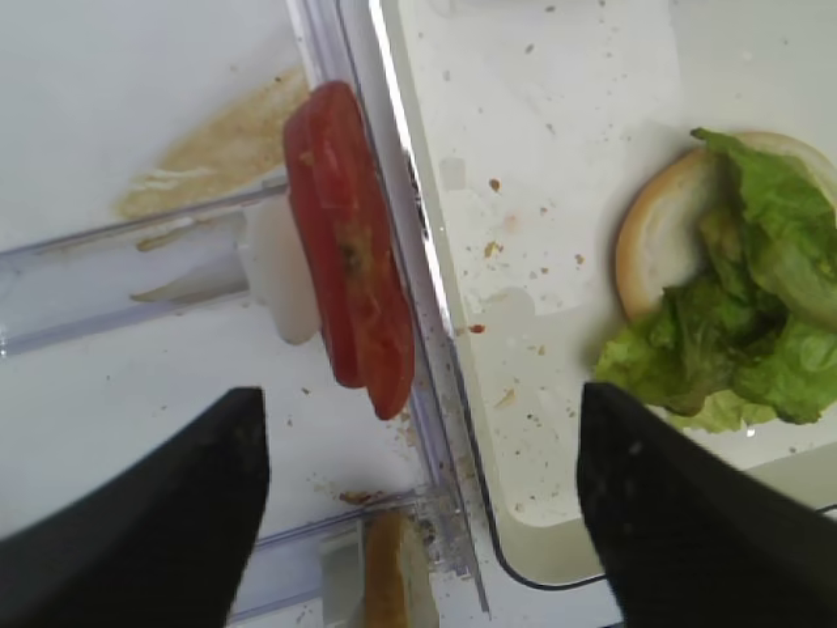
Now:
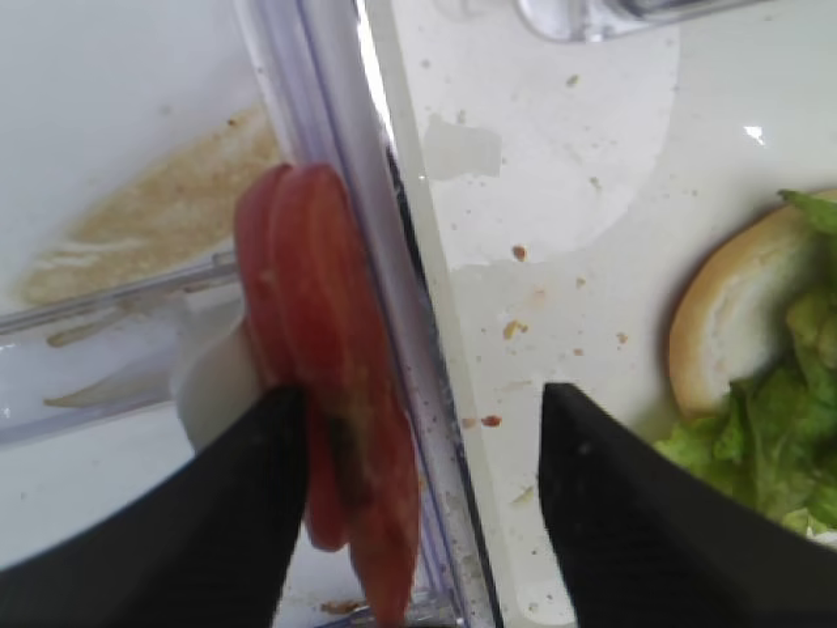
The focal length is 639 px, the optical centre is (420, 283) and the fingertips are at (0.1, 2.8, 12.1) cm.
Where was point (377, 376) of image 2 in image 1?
[379, 241]
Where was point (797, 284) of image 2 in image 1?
[709, 204]
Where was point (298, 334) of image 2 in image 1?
[323, 182]
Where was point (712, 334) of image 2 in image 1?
[644, 245]
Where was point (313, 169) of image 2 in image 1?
[340, 83]
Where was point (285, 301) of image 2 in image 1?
[316, 166]
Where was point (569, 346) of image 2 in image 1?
[537, 264]
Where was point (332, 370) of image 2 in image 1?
[344, 206]
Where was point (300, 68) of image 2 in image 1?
[329, 37]
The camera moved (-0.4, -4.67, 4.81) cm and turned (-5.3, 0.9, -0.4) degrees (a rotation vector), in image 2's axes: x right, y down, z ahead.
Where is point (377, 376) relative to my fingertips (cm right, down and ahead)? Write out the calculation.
Same point in image 1: (379, 241)
Lens distortion: small
Corrected for the turn = (379, 241) rotated by (5.3, -0.9, 0.4) degrees = (369, 181)
Parallax in y = 181 - 376 = -195 px
Pixels from centre = 181 - 283 = -102 px
Depth = (focal length × move down - pixels from centre × move ahead) / parallax = (639 × (-4.67) - (-102) × 4.81) / (-195) = (-2984.13 - (-490.62)) / (-195) = -2493.51 / (-195) = 12.8 cm
Right of the camera = (x - centre x) × depth / focal length = (377 - 420) × 12.8 / 639 = -0.9 cm
Down from the camera = (y - centre y) × depth / focal length = (376 - 283) × 12.8 / 639 = 1.9 cm
From the fingertips = (right, down, depth) - fingertips = (-0.9, 1.9, 12.8) - (0.1, 2.8, 12.1) = (-1.0, -0.9, 0.7) cm
If I closed now, would that point be between the fingertips? maybe
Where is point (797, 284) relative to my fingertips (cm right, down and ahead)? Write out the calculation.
Same point in image 1: (709, 204)
Lens distortion: small
Corrected for the turn = (709, 204) rotated by (5.3, -0.9, 0.4) degrees = (702, 146)
Parallax in y = 146 - 284 = -138 px
Pixels from centre = 146 - 283 = -137 px
Depth = (focal length × move down - pixels from centre × move ahead) / parallax = (639 × (-4.67) - (-137) × 4.81) / (-138) = (-2984.13 - (-658.97)) / (-138) = -2325.16 / (-138) = 16.8 cm
Right of the camera = (x - centre x) × depth / focal length = (797 - 420) × 16.8 / 639 = 9.9 cm
Down from the camera = (y - centre y) × depth / focal length = (284 - 283) × 16.8 / 639 = 0.0 cm
From the fingertips = (right, down, depth) - fingertips = (9.9, 0.0, 16.8) - (0.1, 2.8, 12.1) = (9.8, -2.8, 4.7) cm
If I closed now, would that point be between the fingertips? no
